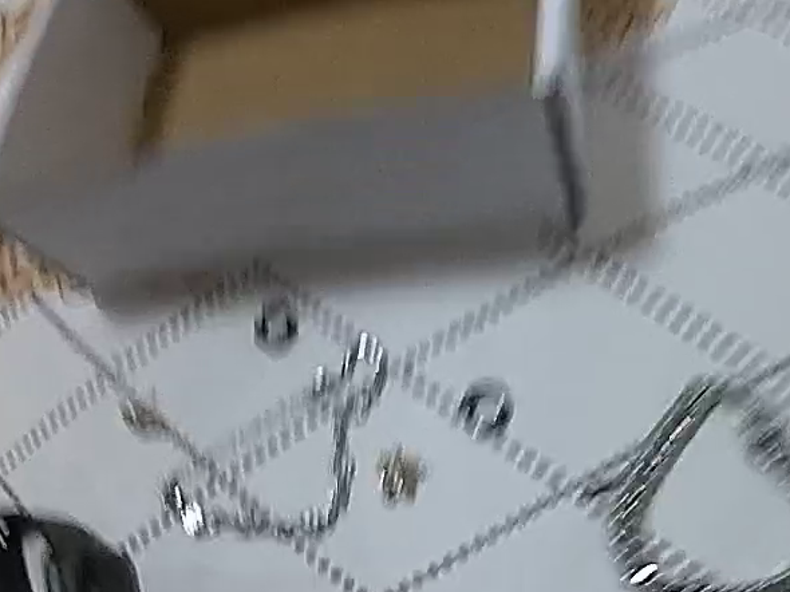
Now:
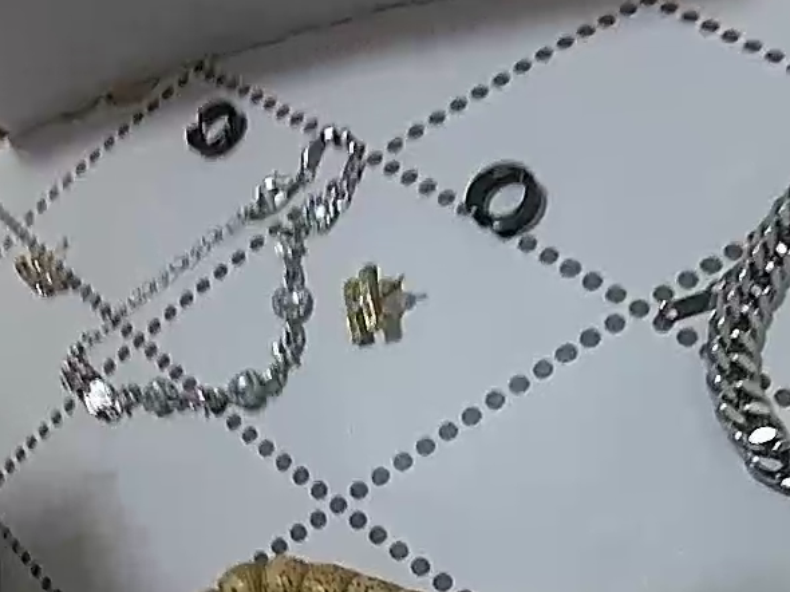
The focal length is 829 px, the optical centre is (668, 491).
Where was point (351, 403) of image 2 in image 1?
[382, 540]
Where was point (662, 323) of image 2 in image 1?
[586, 495]
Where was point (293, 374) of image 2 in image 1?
[343, 515]
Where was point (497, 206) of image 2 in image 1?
[481, 411]
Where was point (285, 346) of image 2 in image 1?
[338, 495]
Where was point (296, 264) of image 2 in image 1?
[343, 436]
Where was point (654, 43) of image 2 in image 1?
[590, 289]
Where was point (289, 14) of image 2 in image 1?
[329, 239]
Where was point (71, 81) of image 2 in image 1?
[153, 260]
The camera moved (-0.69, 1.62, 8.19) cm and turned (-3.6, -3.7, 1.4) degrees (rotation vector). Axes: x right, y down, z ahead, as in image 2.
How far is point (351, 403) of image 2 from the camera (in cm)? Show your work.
Same point in image 1: (382, 540)
Lens distortion: too large to triangulate
Estimated depth ~ 13.9 cm
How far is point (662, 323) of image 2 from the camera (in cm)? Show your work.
Same point in image 1: (586, 495)
Lens distortion: small
Corrected for the turn = (586, 495) rotated by (3.6, 3.7, -1.4) degrees = (639, 444)
Disparity in y = 444 - 323 = 121 px
Pixels from centre = 444 - 491 = -47 px
Depth = (focal length * move down - pixels from centre * move ahead) / disparity = (829 * 1.62 - (-47) * 8.19) / 121 = (1342.98 - (-384.93)) / 121 = 1727.91 / 121 = 14.3 cm
